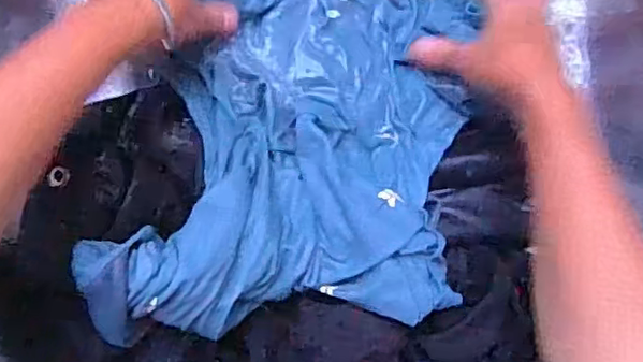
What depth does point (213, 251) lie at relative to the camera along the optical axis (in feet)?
1.302

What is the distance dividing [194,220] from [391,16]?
0.752ft

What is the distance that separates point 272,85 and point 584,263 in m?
0.242

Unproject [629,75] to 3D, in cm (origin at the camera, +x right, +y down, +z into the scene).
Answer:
(23.8, -8.2, 51.7)

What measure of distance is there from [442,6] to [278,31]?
136 millimetres

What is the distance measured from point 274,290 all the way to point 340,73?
0.559 ft

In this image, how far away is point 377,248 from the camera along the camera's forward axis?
434 millimetres

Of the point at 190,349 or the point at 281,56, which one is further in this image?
the point at 281,56

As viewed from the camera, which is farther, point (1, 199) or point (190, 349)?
point (190, 349)

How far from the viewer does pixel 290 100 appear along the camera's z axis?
1.589ft

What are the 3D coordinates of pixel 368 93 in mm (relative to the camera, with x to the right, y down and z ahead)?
(36, -66, 504)

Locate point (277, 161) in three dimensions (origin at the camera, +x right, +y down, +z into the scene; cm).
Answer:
(-3.1, -1.4, 47.1)

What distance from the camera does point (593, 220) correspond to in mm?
366

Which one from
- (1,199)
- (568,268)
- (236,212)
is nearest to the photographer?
(1,199)

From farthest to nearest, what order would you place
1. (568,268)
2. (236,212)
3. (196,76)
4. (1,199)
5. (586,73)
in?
(586,73) → (196,76) → (236,212) → (568,268) → (1,199)

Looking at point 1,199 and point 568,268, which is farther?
point 568,268

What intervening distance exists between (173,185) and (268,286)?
0.297 ft

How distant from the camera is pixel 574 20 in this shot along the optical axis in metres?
0.533

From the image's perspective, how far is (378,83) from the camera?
50.7 centimetres

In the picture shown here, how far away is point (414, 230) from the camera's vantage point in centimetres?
44.4

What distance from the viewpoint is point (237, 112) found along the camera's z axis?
0.470m

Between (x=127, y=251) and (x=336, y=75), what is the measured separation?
205mm

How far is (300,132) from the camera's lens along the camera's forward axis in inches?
18.88
